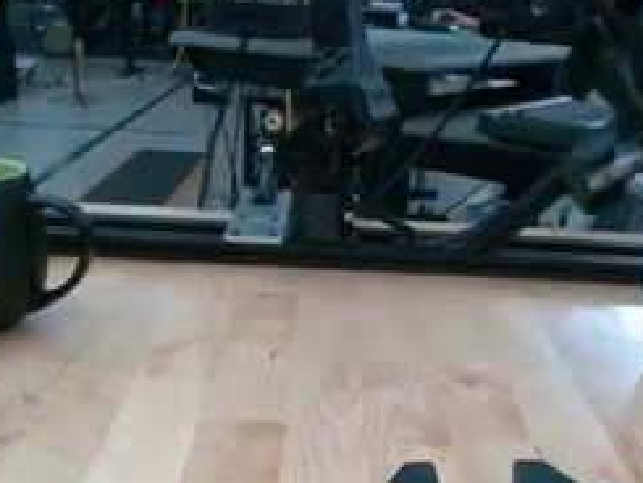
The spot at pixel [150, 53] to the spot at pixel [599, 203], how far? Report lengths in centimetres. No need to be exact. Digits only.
464
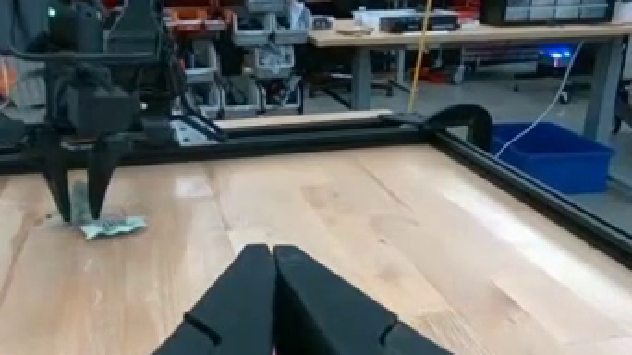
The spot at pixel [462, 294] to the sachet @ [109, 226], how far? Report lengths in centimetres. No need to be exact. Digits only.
31
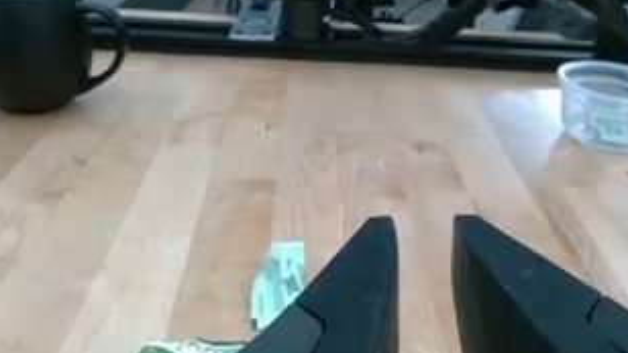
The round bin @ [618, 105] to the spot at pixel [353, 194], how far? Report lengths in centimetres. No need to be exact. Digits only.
25
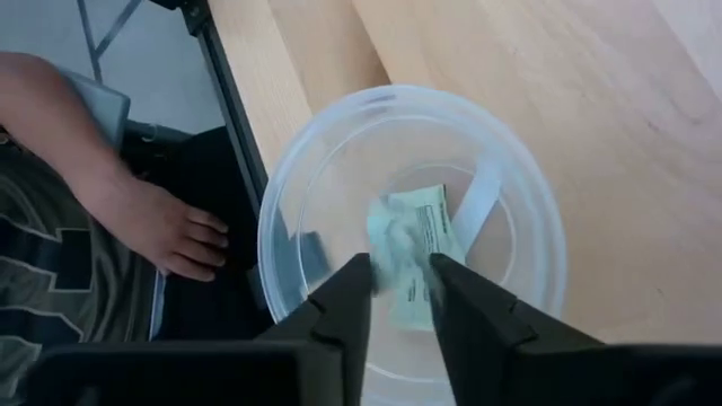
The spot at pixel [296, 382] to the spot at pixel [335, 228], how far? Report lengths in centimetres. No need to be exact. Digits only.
15
